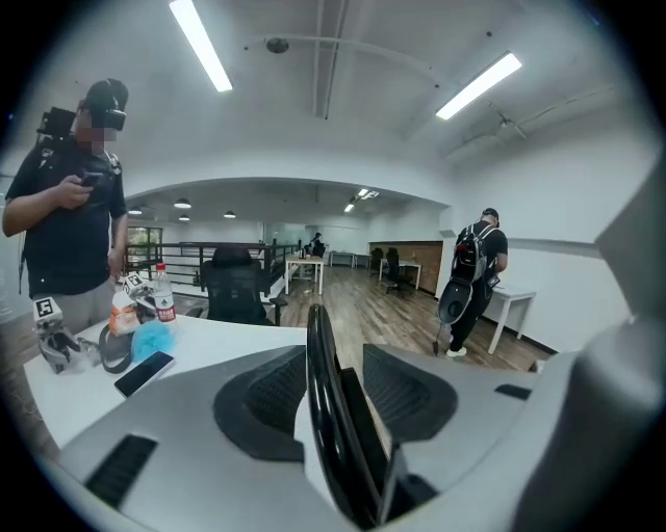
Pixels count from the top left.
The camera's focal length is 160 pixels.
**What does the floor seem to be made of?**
Wood or wood-look planks

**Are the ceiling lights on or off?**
On

**The backpack located at (472, 270) is how far from the surface at (265, 343), in m? Reply in plain English.**
1.74 m

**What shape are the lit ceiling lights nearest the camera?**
They are long, thin rectangles.

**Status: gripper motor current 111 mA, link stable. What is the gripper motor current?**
111 mA

